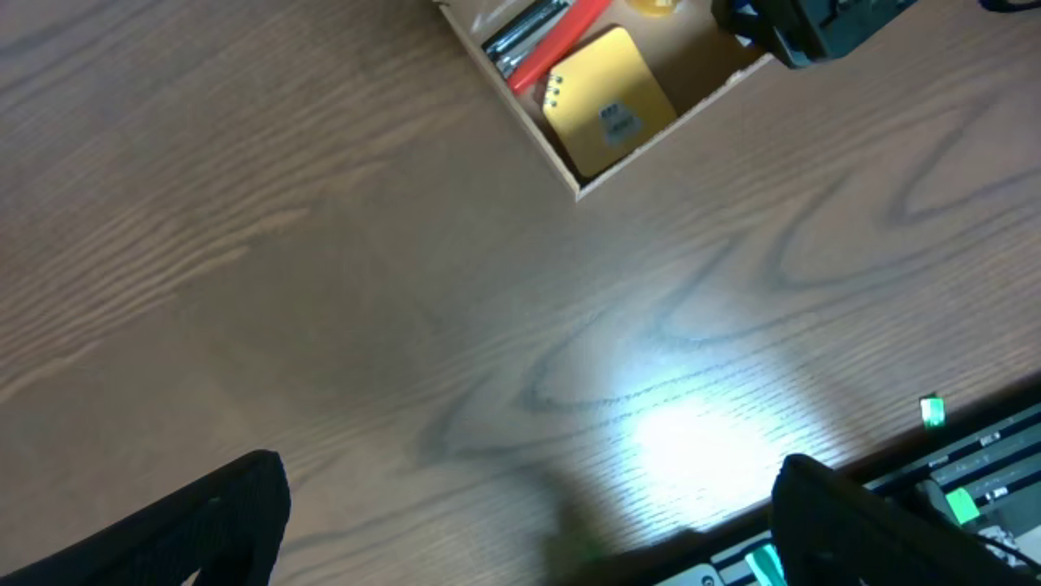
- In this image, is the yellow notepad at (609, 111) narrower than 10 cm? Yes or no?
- yes
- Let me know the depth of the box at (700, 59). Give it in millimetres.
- 377 mm
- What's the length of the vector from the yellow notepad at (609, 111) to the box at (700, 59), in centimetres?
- 7.7 cm
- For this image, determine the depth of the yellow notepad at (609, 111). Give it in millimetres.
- 375 mm
